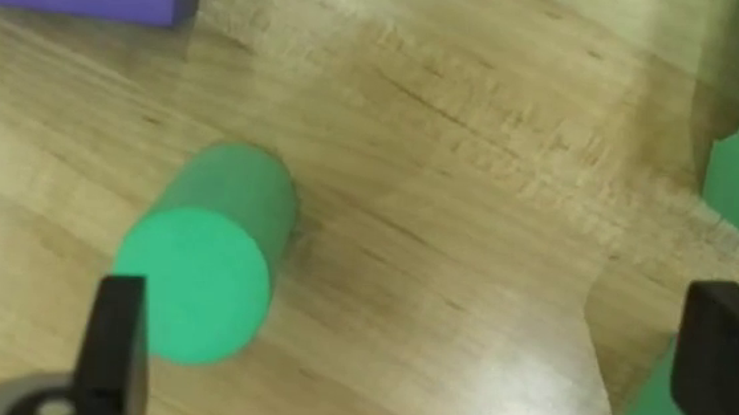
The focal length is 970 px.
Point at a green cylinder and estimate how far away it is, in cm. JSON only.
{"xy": [208, 241], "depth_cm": 22.2}
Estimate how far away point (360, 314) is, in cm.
30.4
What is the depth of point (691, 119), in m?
0.272
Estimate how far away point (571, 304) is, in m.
0.293
